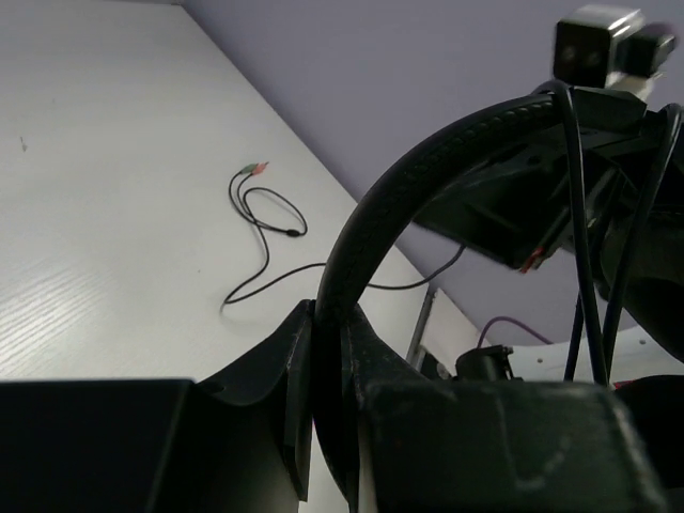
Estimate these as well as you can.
1. Could you tell me how far apart the point at 311,235 and the point at 5,317 really are?
approx. 41cm
2. In this picture, how far from the camera is the point at 342,284?
approx. 12cm
3. distance camera the point at 5,317
approx. 32cm
4. Compare the depth of the point at 618,146 and the point at 123,373. Which is farther?
the point at 123,373
5. Q: distance between the point at 8,255 and the point at 342,284?
approx. 36cm
6. depth from camera for the point at 311,235
approx. 66cm
